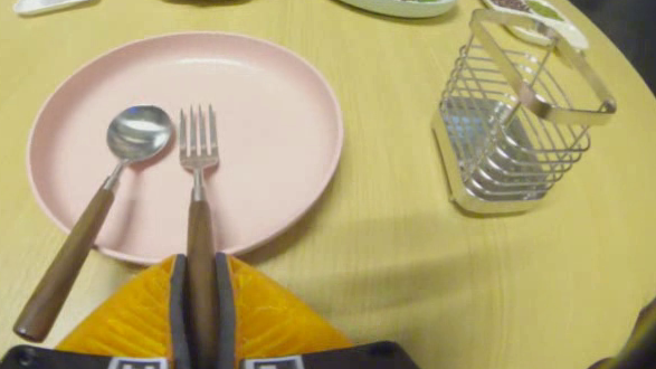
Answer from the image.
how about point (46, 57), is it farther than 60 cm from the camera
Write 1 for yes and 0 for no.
0
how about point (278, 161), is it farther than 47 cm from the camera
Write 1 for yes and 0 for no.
0
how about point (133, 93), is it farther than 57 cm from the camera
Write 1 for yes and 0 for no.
0
